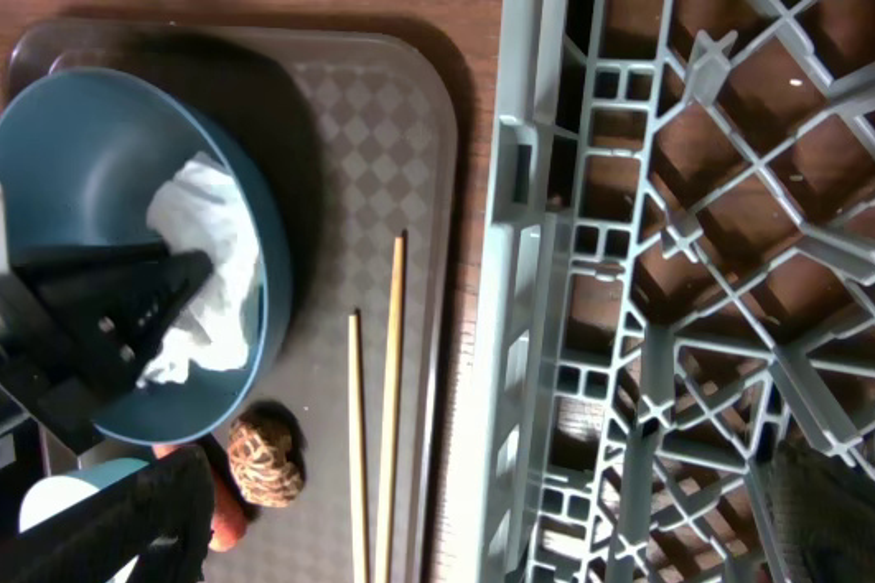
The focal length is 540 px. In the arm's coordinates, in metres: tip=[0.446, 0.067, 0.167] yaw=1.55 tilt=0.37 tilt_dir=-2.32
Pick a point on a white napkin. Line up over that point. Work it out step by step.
White napkin: at (198, 214)
Going straight down, the gripper lands at: (598, 304)
Error right in the picture: about -0.218 m
Error up in the picture: about 0.039 m
Picture right, in the arm's axes = (cos(yaw), sin(yaw)) = (cos(1.55), sin(1.55)) = (0.021, 1.000)
Picture up, in the arm's axes = (-sin(yaw), cos(yaw)) = (-1.000, 0.021)
Move = error right * picture right + error up * picture up = -0.218 * (0.021, 1.000) + 0.039 * (-1.000, 0.021) = (-0.044, -0.217) m
New position = tip + move = (0.446, 0.067) + (-0.044, -0.217) = (0.402, -0.150) m
Length of the move = sqrt((-0.044)^2 + (-0.217)^2) = 0.221 m
Already lined up (within 0.02 m)? 0.221 >= 0.02, so no
